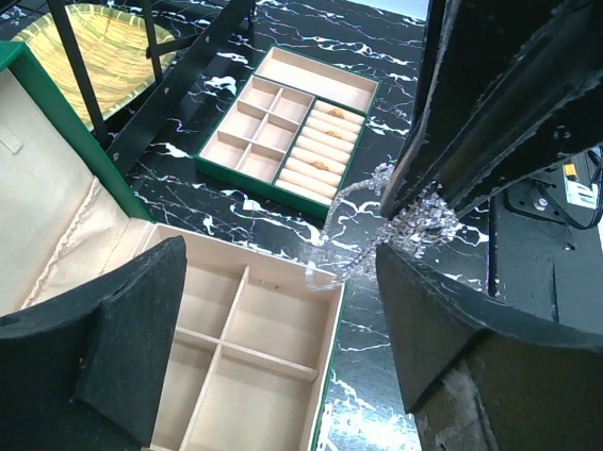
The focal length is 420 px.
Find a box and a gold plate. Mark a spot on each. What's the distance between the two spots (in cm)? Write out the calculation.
Box: pixel (282, 145), depth: about 48.0 cm
Gold plate: pixel (110, 35), depth: about 50.2 cm
Gap in the image plane: about 25.2 cm
Depth gap = 50.2 - 48.0 = 2.2 cm
Distance = sqrt(gap in the image plane^2 + depth gap^2) = sqrt(25.2^2 + 2.2^2) = 25.3 cm
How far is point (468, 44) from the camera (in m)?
0.074
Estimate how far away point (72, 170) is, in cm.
28.5
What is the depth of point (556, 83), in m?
0.076
